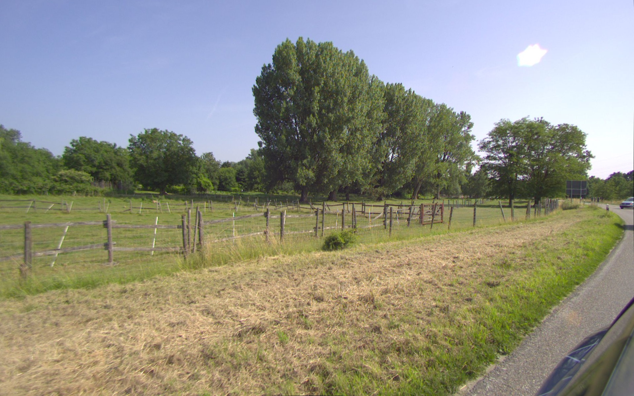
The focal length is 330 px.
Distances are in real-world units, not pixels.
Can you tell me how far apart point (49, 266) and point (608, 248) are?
50.5 feet

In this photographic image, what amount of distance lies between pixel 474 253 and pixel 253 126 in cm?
6205

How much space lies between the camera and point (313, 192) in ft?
214

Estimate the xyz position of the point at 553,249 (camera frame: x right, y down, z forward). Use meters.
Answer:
(6.29, 1.40, 8.55)

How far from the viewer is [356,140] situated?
63.7 metres

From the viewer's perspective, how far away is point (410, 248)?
407 inches

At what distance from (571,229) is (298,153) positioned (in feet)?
166

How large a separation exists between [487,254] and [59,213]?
127 feet

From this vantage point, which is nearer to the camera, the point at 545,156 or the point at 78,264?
the point at 78,264

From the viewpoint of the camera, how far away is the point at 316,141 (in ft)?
194

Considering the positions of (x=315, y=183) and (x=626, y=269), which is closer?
(x=626, y=269)

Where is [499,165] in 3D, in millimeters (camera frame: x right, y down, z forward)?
(40242, -5939, 70648)

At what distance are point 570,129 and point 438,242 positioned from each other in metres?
72.2

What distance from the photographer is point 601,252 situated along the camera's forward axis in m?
8.31

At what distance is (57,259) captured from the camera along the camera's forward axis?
10684 mm

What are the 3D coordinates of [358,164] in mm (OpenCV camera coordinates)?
(8760, -5595, 63055)

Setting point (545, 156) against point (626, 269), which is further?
point (545, 156)

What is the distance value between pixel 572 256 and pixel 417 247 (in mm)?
4133

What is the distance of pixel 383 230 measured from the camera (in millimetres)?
18978

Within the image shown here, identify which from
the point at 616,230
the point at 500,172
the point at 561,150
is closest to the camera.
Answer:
the point at 616,230

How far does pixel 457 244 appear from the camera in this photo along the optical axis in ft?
35.3

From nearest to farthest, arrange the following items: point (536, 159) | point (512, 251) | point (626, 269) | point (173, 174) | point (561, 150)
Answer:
point (626, 269) → point (512, 251) → point (561, 150) → point (536, 159) → point (173, 174)

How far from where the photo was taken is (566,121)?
6528 cm
